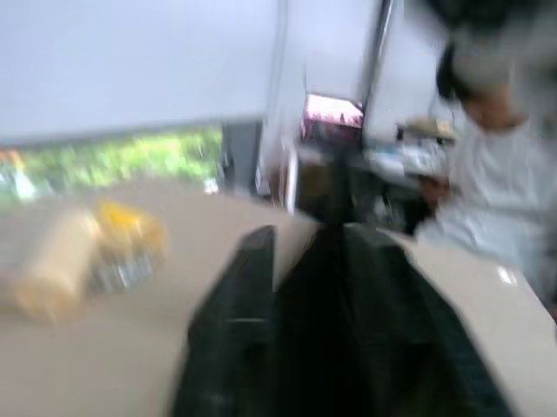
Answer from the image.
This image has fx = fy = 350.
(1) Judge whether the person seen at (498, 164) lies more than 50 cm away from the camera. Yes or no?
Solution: yes
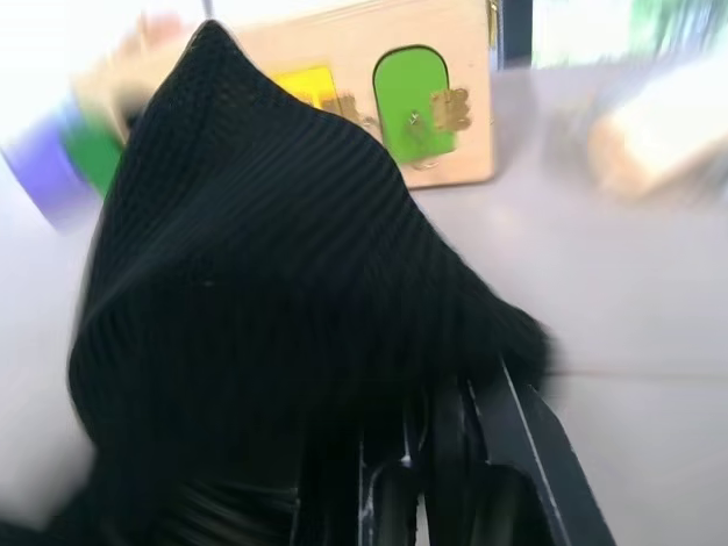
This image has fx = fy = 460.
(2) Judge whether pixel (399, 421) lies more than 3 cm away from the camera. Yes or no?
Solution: yes
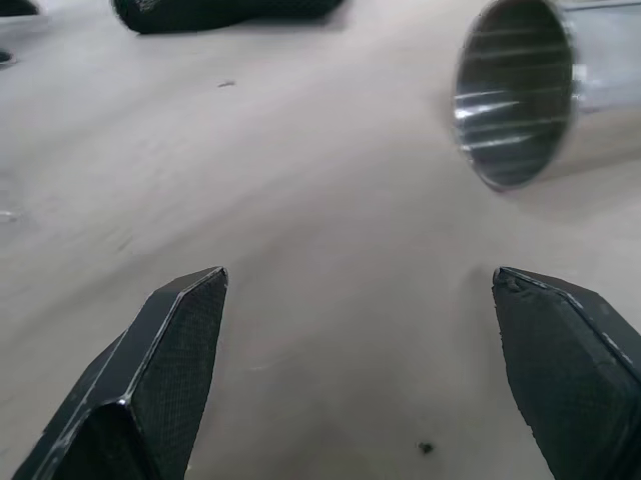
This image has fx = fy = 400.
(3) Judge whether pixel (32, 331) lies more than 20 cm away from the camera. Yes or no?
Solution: no
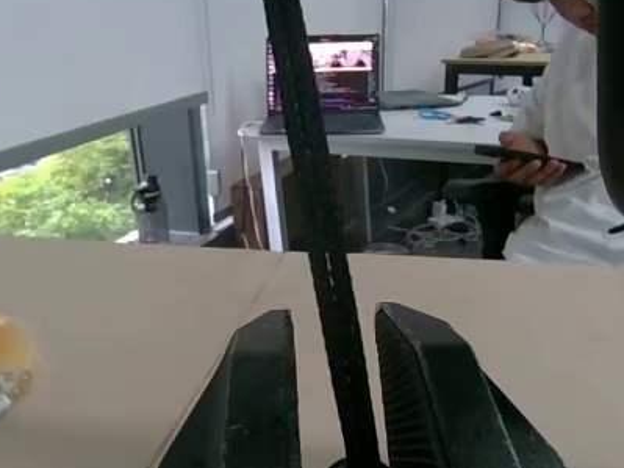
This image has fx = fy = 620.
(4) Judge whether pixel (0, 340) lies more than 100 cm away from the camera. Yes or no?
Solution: no
